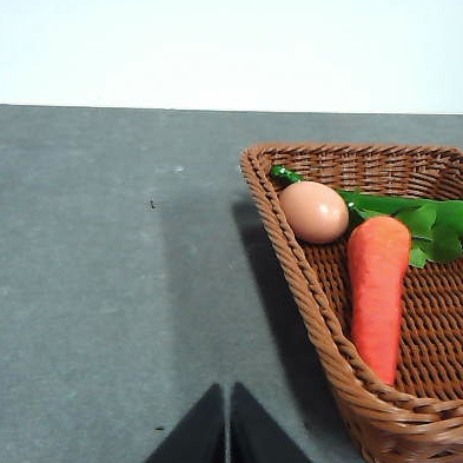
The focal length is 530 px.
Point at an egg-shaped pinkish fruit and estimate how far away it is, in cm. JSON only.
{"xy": [315, 209], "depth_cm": 38.9}
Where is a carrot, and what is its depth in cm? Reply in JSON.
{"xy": [379, 242], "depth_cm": 33.5}
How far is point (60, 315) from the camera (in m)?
0.341
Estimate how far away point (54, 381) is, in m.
0.293
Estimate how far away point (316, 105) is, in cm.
75.3
